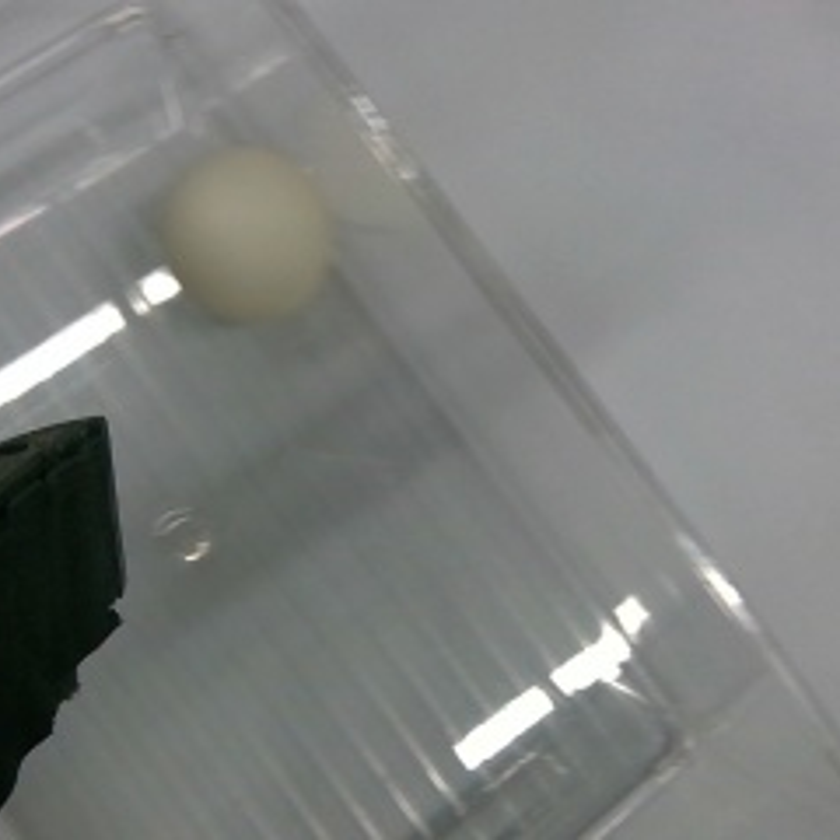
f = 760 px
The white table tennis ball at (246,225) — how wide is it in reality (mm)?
That'd be about 43 millimeters.

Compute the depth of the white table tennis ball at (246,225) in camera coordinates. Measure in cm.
The depth is 20.3 centimeters.

